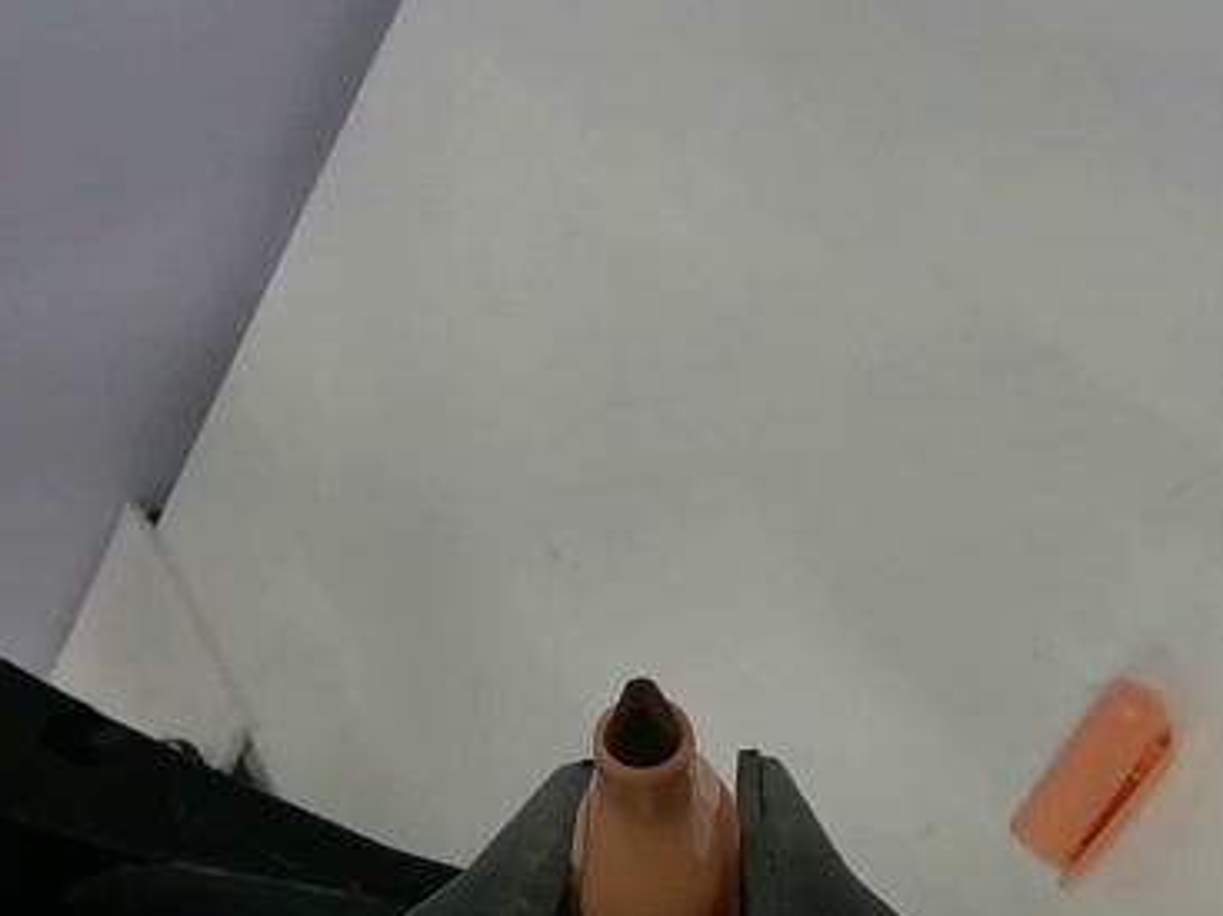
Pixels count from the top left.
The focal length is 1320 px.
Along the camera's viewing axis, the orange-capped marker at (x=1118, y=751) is 27 cm out.
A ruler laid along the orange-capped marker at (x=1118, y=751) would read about 4 cm.
